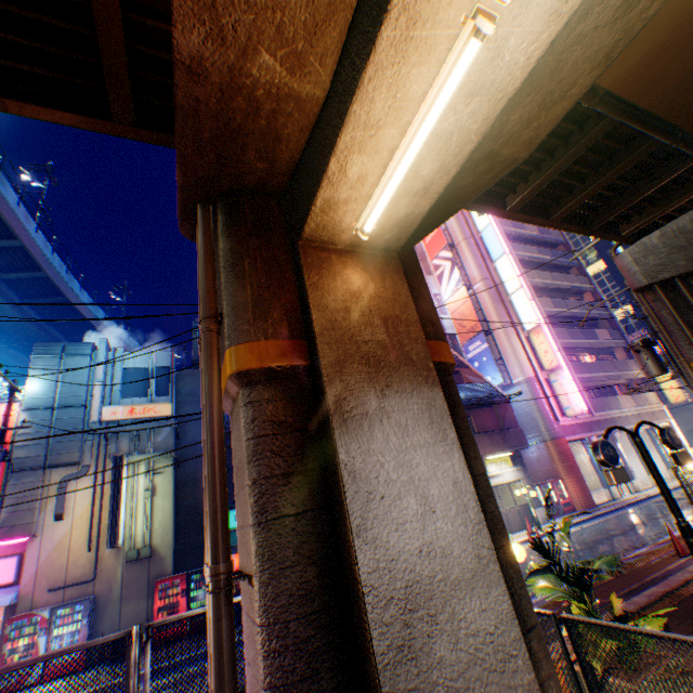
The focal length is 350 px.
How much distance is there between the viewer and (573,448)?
114 ft

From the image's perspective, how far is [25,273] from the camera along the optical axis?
89.4 feet

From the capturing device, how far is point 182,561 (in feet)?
55.0

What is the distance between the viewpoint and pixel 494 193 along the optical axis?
9.06 meters

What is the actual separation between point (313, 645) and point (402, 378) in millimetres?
2636

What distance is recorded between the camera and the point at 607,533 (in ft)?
51.0

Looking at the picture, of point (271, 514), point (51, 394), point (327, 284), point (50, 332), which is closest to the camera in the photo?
point (271, 514)

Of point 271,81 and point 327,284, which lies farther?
point 327,284

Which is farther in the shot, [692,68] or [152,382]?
[152,382]

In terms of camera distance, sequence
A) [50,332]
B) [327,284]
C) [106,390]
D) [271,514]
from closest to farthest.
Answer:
1. [271,514]
2. [327,284]
3. [106,390]
4. [50,332]

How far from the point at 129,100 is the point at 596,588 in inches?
570

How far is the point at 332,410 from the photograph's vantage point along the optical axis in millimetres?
3584

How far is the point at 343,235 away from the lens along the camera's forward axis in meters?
4.56

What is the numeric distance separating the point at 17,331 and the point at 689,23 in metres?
43.5

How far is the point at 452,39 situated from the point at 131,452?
60.3 feet

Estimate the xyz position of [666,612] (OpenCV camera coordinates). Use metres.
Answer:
(6.11, 5.08, 6.62)

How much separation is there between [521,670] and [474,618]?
585 mm

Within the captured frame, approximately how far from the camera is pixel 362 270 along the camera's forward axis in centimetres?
470

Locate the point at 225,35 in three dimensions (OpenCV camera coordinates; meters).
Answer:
(-1.04, -2.67, 2.97)

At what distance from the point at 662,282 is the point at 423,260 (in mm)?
25862

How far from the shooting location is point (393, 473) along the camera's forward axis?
352cm

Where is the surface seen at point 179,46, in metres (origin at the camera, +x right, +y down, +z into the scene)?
(-1.44, -2.58, 2.97)
